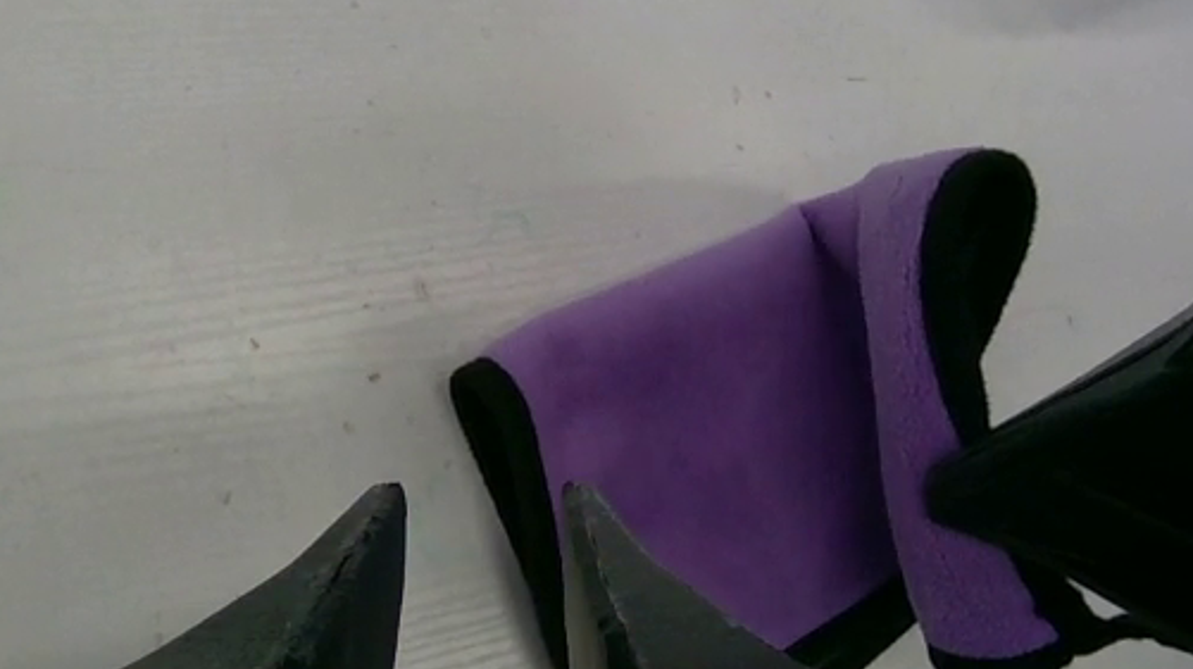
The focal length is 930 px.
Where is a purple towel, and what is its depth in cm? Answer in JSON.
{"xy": [763, 396], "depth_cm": 29.4}
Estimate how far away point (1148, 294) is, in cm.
41.9
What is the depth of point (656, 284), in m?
0.289
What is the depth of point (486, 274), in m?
0.275
